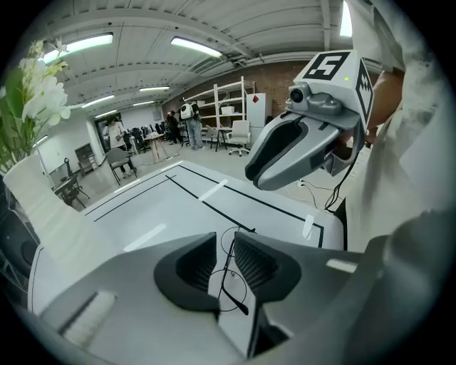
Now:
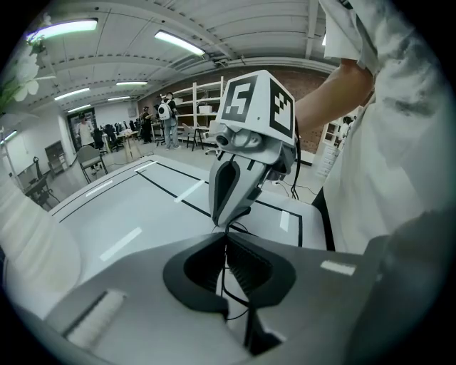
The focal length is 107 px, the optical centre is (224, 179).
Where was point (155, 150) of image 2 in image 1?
[181, 151]
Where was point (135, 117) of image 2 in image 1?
[160, 120]
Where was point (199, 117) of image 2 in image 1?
[222, 118]
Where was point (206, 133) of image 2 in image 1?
[230, 134]
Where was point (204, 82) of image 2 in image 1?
[224, 83]
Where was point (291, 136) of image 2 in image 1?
moved
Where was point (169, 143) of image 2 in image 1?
[194, 144]
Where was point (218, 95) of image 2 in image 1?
[239, 95]
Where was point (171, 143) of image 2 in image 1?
[195, 144]
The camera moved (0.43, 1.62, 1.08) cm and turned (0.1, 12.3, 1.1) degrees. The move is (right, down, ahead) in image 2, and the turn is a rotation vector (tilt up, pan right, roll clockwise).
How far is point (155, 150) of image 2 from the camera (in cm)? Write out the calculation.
In image 1: (181, 151)
Lens distortion: too large to triangulate
Estimated depth ≈ 309.2 cm
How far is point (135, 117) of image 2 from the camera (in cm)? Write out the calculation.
In image 1: (160, 120)
Lens distortion: too large to triangulate
Estimated depth ≈ 455.1 cm
